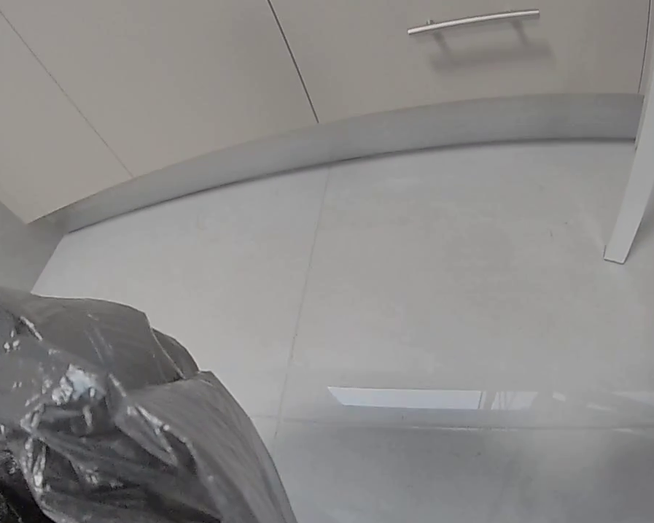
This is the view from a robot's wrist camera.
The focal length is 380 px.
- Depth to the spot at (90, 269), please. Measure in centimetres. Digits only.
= 75
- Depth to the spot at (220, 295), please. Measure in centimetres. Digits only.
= 56
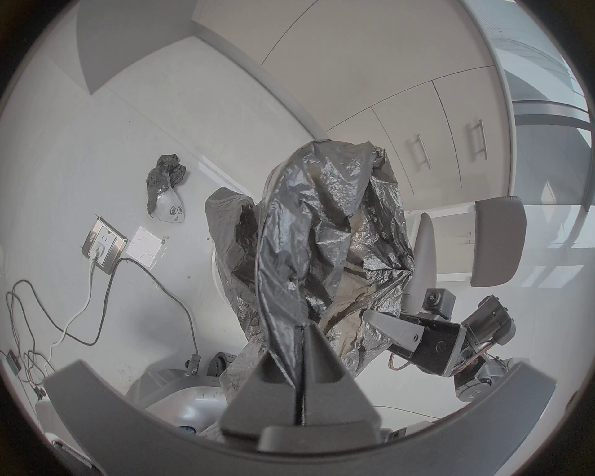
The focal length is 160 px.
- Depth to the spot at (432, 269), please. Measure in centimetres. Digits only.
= 44
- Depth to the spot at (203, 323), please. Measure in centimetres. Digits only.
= 43
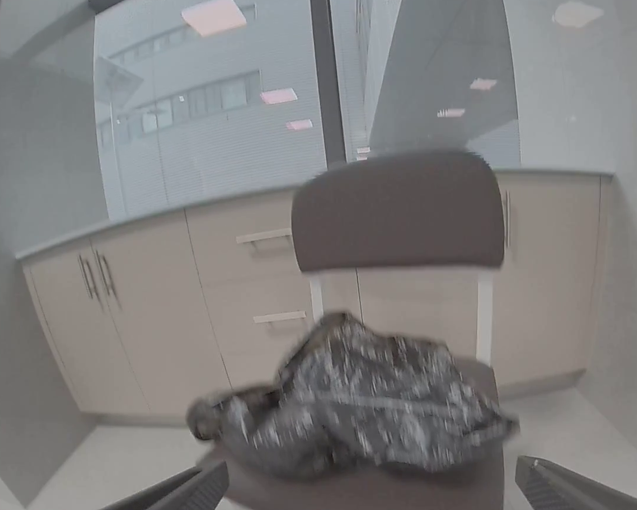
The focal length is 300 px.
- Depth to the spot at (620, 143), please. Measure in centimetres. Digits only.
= 60
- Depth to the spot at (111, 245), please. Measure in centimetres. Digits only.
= 88
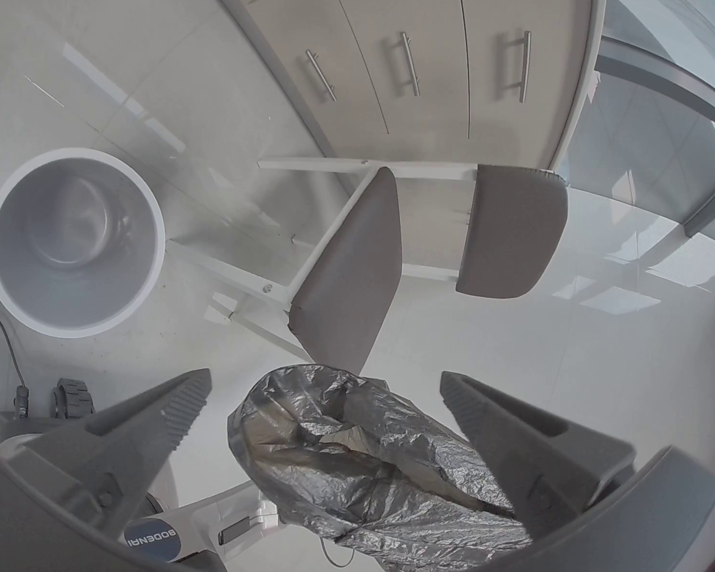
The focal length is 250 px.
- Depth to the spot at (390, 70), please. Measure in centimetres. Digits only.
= 43
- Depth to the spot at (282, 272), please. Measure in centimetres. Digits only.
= 94
